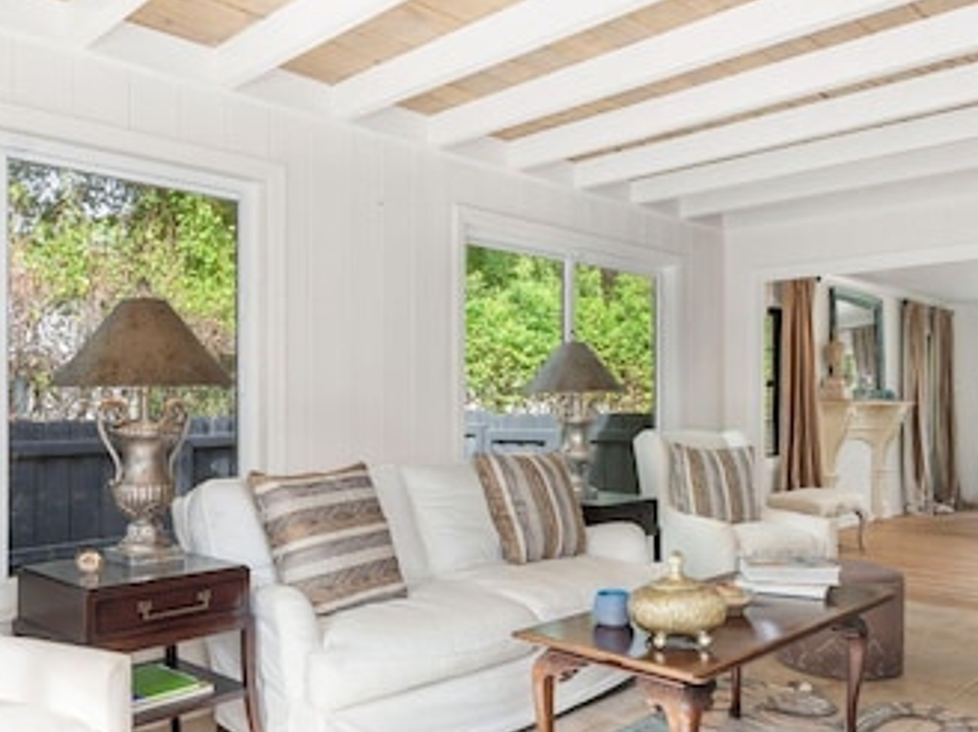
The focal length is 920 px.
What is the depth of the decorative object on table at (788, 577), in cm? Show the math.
Edge pixels: (735, 576), (840, 579)
Real span: about 34.7 cm
Span in the image = sqrt((840 - 735)^2 + (579 - 576)^2) = 105 px
Distance from the camera = focal length * real span / span in the image = 920 * 34.7 / 105 = 304.0 cm
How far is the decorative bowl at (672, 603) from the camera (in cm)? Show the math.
Edge pixels: (632, 590), (707, 650)
Real span: about 25.1 cm
Span in the image = sqrt((707 - 632)^2 + (650 - 590)^2) = 96 px
Distance from the camera = focal length * real span / span in the image = 920 * 25.1 / 96 = 240.5 cm
